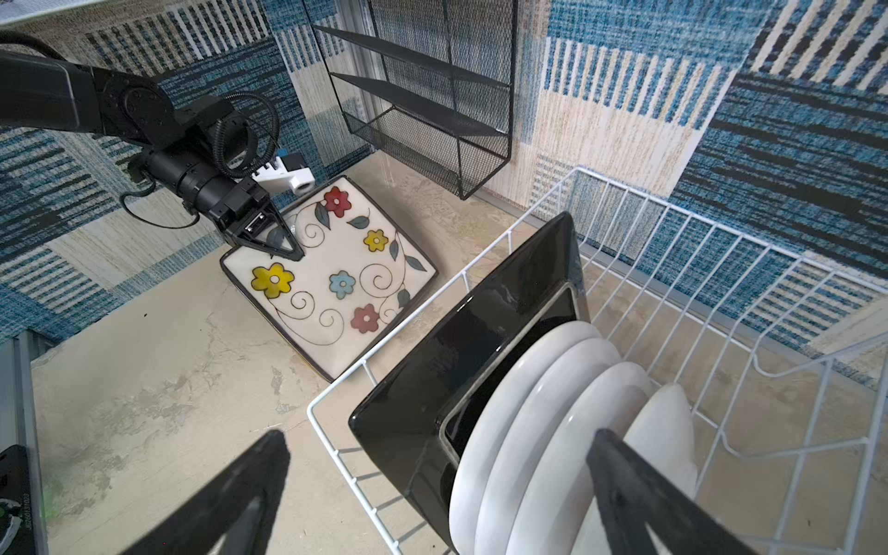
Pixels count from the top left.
fingertip-to-black-backed square plate at x=480, y=346 lateral offset:
Right: 3 cm
fingertips to the black-backed square plate at x=480, y=346 along approach axis:
10 cm
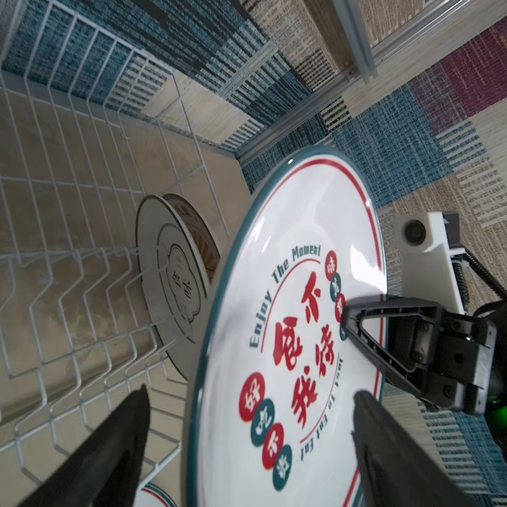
fingertip-to-tines at x=5, y=307 lateral offset:
Left: 23 cm
fingertips to the tines at x=5, y=307 along approach axis:
16 cm
